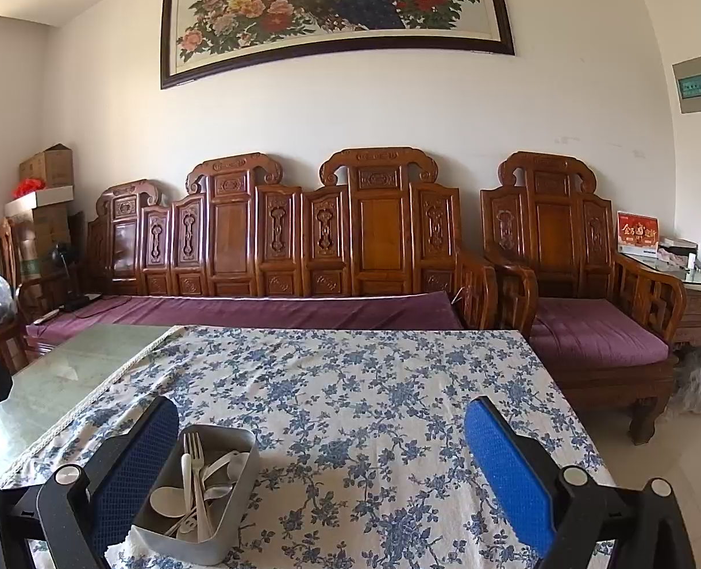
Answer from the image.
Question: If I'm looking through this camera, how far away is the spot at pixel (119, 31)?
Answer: ~1440mm

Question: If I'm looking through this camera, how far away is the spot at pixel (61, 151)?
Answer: ~1598mm

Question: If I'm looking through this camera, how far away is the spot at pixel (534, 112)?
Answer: ~1367mm

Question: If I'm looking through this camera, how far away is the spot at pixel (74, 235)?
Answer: ~1765mm

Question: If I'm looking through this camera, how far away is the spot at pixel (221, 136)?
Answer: ~1590mm

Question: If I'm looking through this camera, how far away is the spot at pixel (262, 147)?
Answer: ~1587mm

